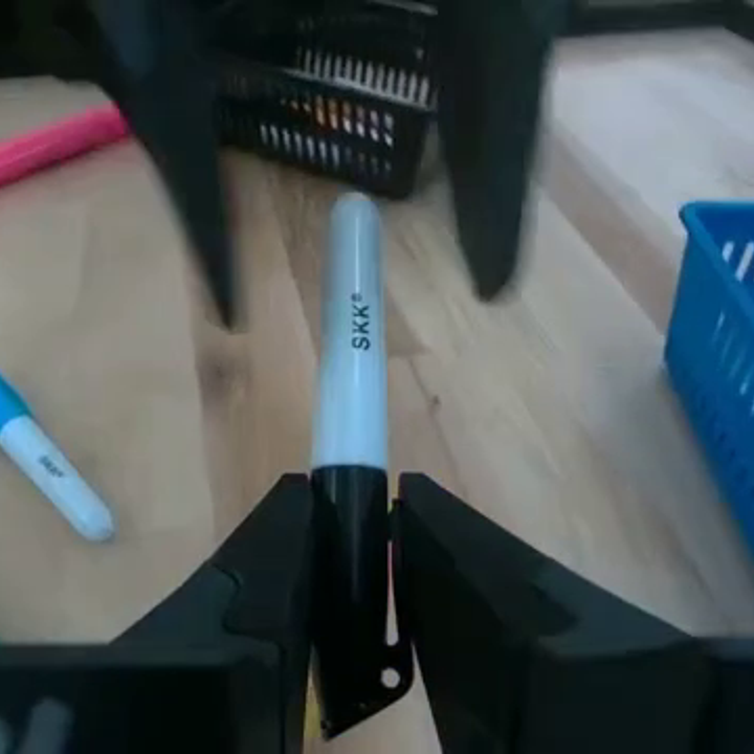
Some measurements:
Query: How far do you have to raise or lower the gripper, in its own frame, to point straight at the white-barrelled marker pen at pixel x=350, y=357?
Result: Move 0.021 m up.
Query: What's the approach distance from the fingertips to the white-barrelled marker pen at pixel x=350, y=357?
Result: Looks like 0.007 m.
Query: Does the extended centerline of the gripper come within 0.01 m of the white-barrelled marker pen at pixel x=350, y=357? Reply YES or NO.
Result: NO
